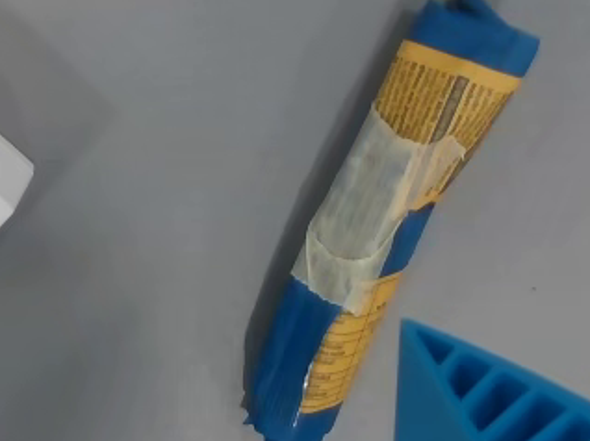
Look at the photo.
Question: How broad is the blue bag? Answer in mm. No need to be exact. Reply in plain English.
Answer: The blue bag is roughly 33 mm across.

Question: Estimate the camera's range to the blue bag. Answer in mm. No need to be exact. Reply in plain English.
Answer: From the lens, the blue bag is about 329 mm away.

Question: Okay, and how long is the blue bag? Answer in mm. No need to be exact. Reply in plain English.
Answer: The maximum extent of the blue bag is roughly 145 mm.

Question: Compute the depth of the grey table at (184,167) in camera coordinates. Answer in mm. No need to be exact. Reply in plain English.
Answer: The camera's distance to the grey table comes out to 355 mm.

